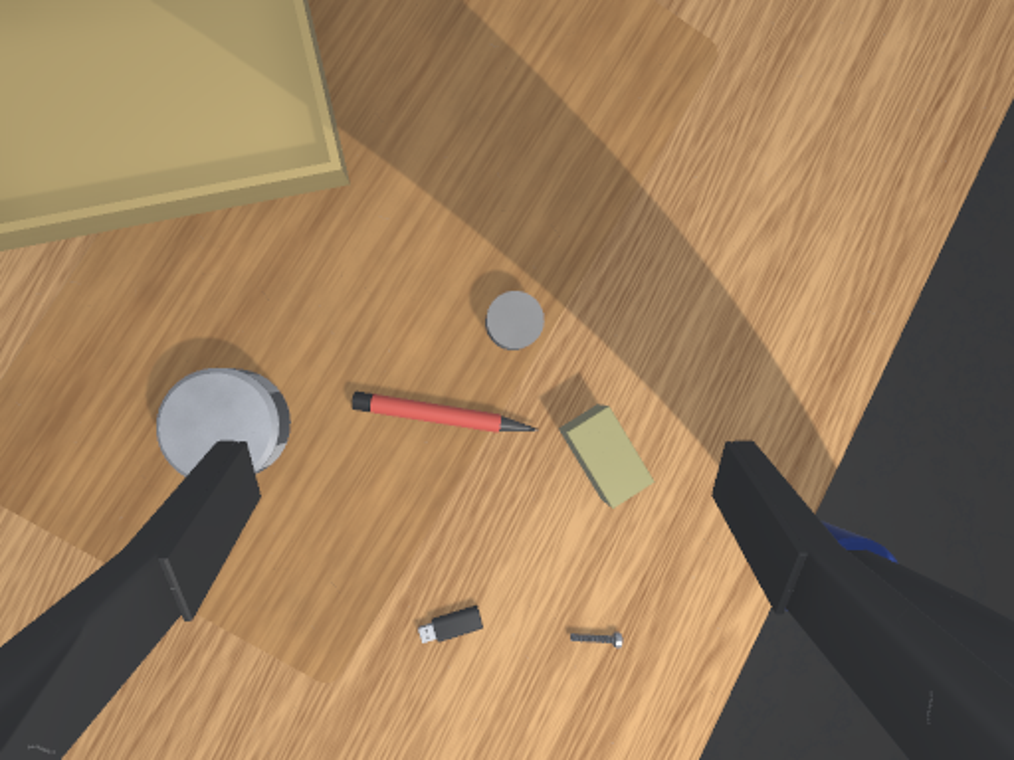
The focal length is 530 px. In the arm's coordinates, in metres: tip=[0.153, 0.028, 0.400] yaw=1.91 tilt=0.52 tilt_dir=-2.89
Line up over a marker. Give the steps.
Marker: at (436, 412)
Where the gripper would land: (469, 407)
Offset right in the picture ≈ -0.025 m
Offset up in the picture ≈ -0.004 m
Picture right, in the arm's axes = (cos(yaw), sin(yaw)) = (cos(1.91), sin(1.91)) = (-0.333, 0.943)
Picture up, in the arm's axes = (-sin(yaw), cos(yaw)) = (-0.943, -0.333)
Move = offset right × picture right + offset up × picture up = -0.025 × (-0.333, 0.943) + (-0.004) × (-0.943, -0.333) = (0.012, -0.022) m
New position = tip + move = (0.153, 0.028) + (0.012, -0.022) = (0.165, 0.006) m
Length of the move = √(0.012² + (-0.022)²) = 0.025 m
Lined up already (within 0.02 m)? 0.025 ≥ 0.02, so no
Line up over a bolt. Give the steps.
Bolt: at (599, 638)
Where the gripper would land: (469, 407)
Offset right in the picture ≈ 0.107 m
Offset up in the picture ≈ -0.187 m
Picture right, in the arm's axes = (cos(yaw), sin(yaw)) = (cos(1.91), sin(1.91)) = (-0.333, 0.943)
Picture up, in the arm's axes = (-sin(yaw), cos(yaw)) = (-0.943, -0.333)
Move = offset right × picture right + offset up × picture up = 0.107 × (-0.333, 0.943) + (-0.187) × (-0.943, -0.333) = (0.141, 0.163) m
New position = tip + move = (0.153, 0.028) + (0.141, 0.163) = (0.294, 0.191) m
Length of the move = √(0.141² + 0.163²) = 0.216 m
Lined up already (within 0.02 m)? 0.216 ≥ 0.02, so no
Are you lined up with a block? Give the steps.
Block: at (607, 456)
Where the gripper would land: (469, 407)
Offset right in the picture ≈ 0.105 m
Offset up in the picture ≈ -0.036 m
Picture right, in the arm's axes = (cos(yaw), sin(yaw)) = (cos(1.91), sin(1.91)) = (-0.333, 0.943)
Picture up, in the arm's axes = (-sin(yaw), cos(yaw)) = (-0.943, -0.333)
Move = offset right × picture right + offset up × picture up = 0.105 × (-0.333, 0.943) + (-0.036) × (-0.943, -0.333) = (-0.001, 0.111) m
New position = tip + move = (0.153, 0.028) + (-0.001, 0.111) = (0.152, 0.139) m
Length of the move = √((-0.001)² + 0.111²) = 0.111 m
Lined up (within 0.02 m)? 0.111 ≥ 0.02, so no
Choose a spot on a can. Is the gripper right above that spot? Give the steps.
Can: at (222, 416)
Where the gripper would land: (469, 407)
Offset right in the picture ≈ -0.176 m
Offset up in the picture ≈ -0.006 m
Picture right, in the arm's axes = (cos(yaw), sin(yaw)) = (cos(1.91), sin(1.91)) = (-0.333, 0.943)
Picture up, in the arm's axes = (-sin(yaw), cos(yaw)) = (-0.943, -0.333)
Move = offset right × picture right + offset up × picture up = -0.176 × (-0.333, 0.943) + (-0.006) × (-0.943, -0.333) = (0.064, -0.164) m
New position = tip + move = (0.153, 0.028) + (0.064, -0.164) = (0.217, -0.136) m
Length of the move = √(0.064² + (-0.164)²) = 0.176 m
Lined up (within 0.02 m)? 0.176 ≥ 0.02, so no
